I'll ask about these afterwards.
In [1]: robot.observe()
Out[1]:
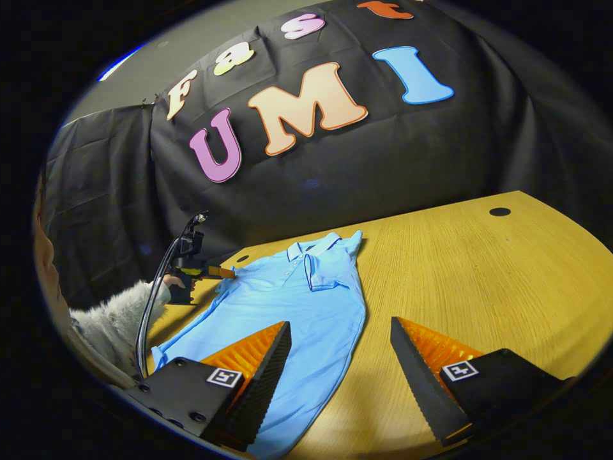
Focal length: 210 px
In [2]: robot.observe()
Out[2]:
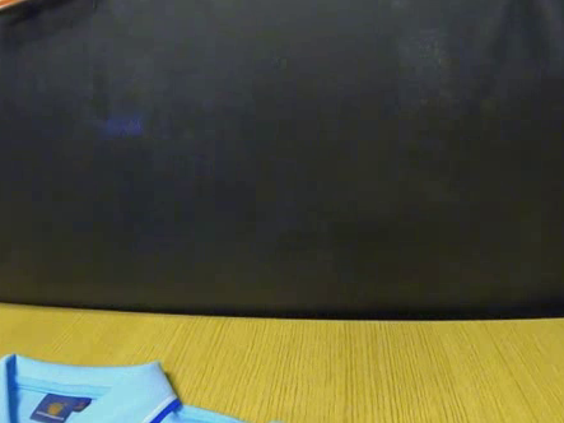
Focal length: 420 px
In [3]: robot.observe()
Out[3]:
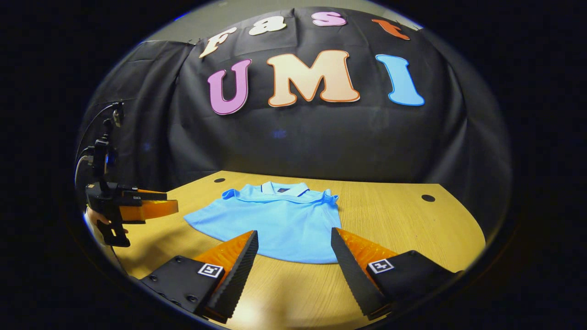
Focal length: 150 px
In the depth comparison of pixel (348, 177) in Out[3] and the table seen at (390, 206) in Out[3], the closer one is the table seen at (390, 206) in Out[3].
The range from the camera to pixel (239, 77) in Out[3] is 0.535 m.
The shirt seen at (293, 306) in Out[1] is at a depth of 0.335 m.
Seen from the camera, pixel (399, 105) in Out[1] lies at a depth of 0.446 m.
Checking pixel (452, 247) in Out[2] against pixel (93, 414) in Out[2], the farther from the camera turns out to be pixel (452, 247) in Out[2].
